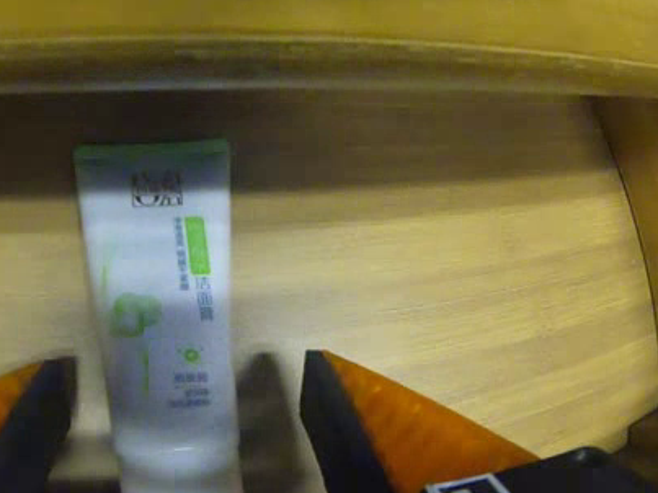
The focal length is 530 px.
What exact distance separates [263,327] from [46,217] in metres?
0.09

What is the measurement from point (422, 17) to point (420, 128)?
0.15 metres

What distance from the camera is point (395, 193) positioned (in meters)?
0.21

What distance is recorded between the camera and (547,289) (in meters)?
0.23

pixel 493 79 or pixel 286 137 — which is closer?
pixel 493 79

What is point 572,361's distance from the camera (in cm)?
22.4

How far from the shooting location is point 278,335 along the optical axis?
186 mm

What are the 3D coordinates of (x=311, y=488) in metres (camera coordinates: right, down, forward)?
(0.000, 0.103, 0.179)

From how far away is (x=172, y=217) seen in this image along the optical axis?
170mm

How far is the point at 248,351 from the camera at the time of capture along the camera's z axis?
0.18m

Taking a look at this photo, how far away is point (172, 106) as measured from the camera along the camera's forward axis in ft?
0.63

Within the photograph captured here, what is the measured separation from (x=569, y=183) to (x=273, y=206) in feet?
0.50

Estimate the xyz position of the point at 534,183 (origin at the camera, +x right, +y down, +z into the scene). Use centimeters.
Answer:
(9.9, -3.0, 24.0)

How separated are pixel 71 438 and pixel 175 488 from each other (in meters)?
0.04

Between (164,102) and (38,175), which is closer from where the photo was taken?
(38,175)

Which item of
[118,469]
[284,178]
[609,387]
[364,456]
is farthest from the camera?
[609,387]

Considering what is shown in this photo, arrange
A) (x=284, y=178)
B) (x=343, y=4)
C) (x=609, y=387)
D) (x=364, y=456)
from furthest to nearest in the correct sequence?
(x=609, y=387)
(x=284, y=178)
(x=364, y=456)
(x=343, y=4)

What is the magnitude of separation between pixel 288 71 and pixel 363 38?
13mm

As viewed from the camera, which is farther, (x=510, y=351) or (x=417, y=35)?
(x=510, y=351)

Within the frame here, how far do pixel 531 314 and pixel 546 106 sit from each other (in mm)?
122

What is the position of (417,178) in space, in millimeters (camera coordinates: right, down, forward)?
(37, -31, 219)

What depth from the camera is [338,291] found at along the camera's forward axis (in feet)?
0.65

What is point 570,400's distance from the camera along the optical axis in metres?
0.22
